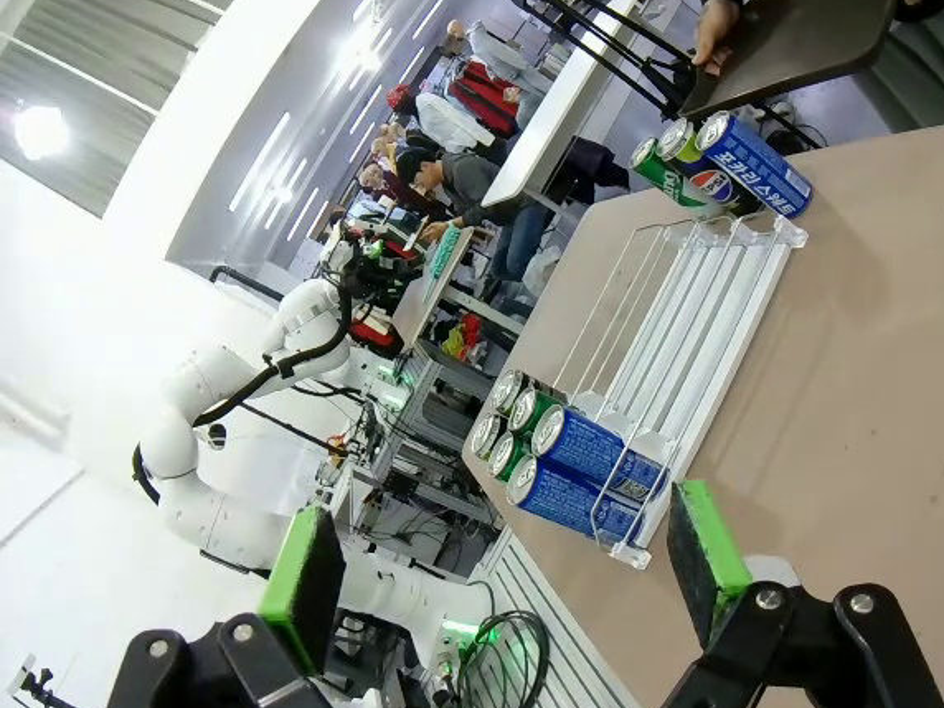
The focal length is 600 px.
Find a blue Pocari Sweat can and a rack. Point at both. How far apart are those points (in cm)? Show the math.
Blue Pocari Sweat can: pixel (540, 490), depth ≈ 53.4 cm
Rack: pixel (690, 284), depth ≈ 72.1 cm
Difference across the image ≈ 28.0 cm
Depth difference = 72.1 − 53.4 = 18.7 cm
Distance = √(difference across the image² + depth difference²) = √(28.0² + 18.7²) = 33.7 cm
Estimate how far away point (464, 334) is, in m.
4.008
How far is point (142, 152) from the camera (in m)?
3.461
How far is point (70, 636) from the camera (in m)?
2.102
